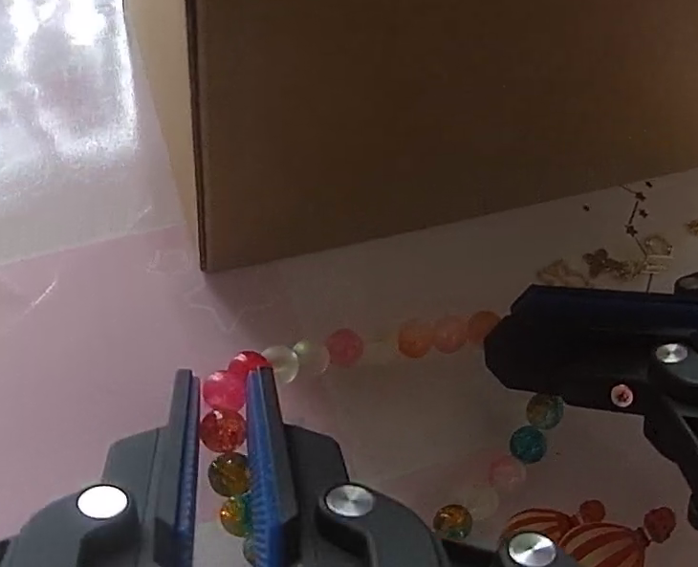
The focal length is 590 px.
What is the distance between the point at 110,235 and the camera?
178 millimetres

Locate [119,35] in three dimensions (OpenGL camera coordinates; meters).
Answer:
(-0.103, 0.116, -0.242)

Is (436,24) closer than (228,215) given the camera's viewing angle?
Yes

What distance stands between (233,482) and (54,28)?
0.793ft

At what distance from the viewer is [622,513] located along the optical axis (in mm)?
153

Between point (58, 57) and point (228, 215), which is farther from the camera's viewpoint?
point (58, 57)

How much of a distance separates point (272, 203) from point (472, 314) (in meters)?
0.072

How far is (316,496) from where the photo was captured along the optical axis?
0.086 m

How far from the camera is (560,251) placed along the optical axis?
206 mm

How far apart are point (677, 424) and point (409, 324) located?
100 mm

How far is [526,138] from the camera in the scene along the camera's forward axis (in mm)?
177

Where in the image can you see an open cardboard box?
(404, 83)

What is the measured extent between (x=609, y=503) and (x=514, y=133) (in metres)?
0.113

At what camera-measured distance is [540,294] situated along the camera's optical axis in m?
0.140

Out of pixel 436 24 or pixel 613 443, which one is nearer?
pixel 436 24

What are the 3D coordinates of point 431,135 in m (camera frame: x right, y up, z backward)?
(0.024, 0.040, -0.159)

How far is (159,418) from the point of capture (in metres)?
0.148

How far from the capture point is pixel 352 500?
0.270 ft
